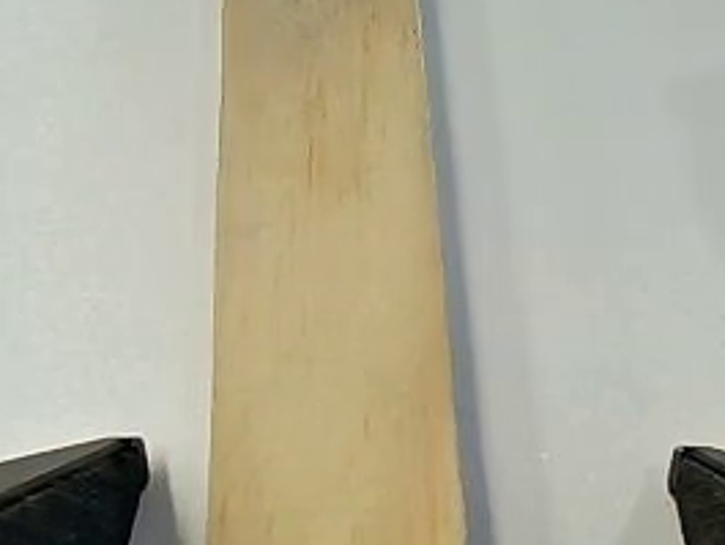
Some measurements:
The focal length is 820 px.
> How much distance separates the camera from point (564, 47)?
around 138 millimeters
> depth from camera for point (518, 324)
around 115 millimeters
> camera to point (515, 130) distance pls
around 131 millimeters
